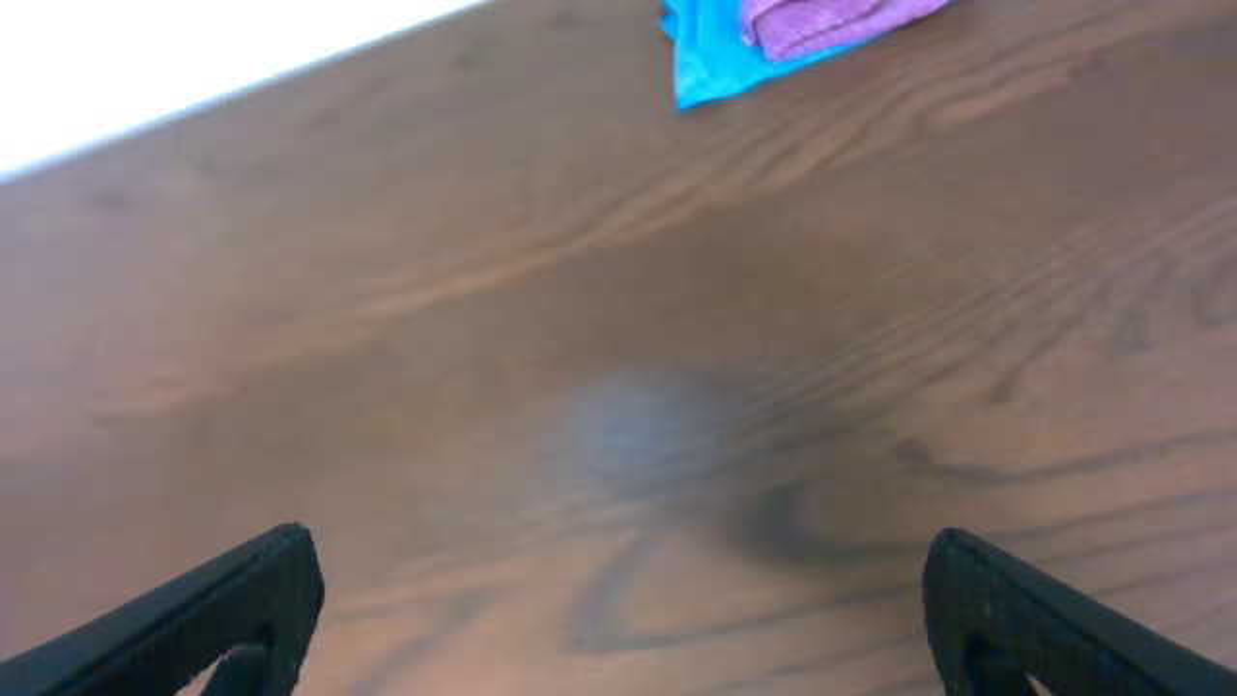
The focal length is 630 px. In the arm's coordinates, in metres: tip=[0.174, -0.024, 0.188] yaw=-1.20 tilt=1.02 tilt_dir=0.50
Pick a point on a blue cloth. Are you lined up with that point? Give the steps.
Blue cloth: at (723, 66)
Going straight down, the gripper lands at: (710, 690)
Offset right in the picture ≈ 0.040 m
Offset up in the picture ≈ 0.390 m
Picture right, in the arm's axes = (cos(yaw), sin(yaw)) = (cos(-1.20), sin(-1.20)) = (0.362, -0.932)
Picture up, in the arm's axes = (-sin(yaw), cos(yaw)) = (0.932, 0.362)
Move = offset right × picture right + offset up × picture up = 0.040 × (0.362, -0.932) + 0.390 × (0.932, 0.362) = (0.378, 0.104) m
Target = tip + move = (0.174, -0.024) + (0.378, 0.104) = (0.552, 0.080) m
Distance to move = √(0.378² + 0.104²) = 0.392 m
Lined up (within 0.02 m)? 0.392 ≥ 0.02, so no
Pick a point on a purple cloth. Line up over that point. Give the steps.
Purple cloth: at (808, 35)
Going straight down, the gripper lands at: (710, 690)
Offset right in the picture ≈ 0.099 m
Offset up in the picture ≈ 0.396 m
Picture right, in the arm's axes = (cos(yaw), sin(yaw)) = (cos(-1.20), sin(-1.20)) = (0.362, -0.932)
Picture up, in the arm's axes = (-sin(yaw), cos(yaw)) = (0.932, 0.362)
Move = offset right × picture right + offset up × picture up = 0.099 × (0.362, -0.932) + 0.396 × (0.932, 0.362) = (0.405, 0.051) m
Target = tip + move = (0.174, -0.024) + (0.405, 0.051) = (0.579, 0.027) m
Distance to move = √(0.405² + 0.051²) = 0.408 m
Lined up before the move (within 0.02 m)? 0.408 ≥ 0.02, so no
